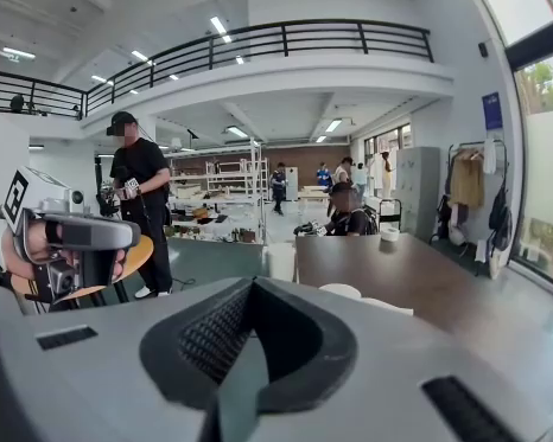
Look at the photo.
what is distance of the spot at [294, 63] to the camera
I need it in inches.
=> ~75.7 in
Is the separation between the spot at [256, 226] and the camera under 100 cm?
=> no
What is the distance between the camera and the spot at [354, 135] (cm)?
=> ~554.7 cm
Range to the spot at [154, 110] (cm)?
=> ~237.4 cm
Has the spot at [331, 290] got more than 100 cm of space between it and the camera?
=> no
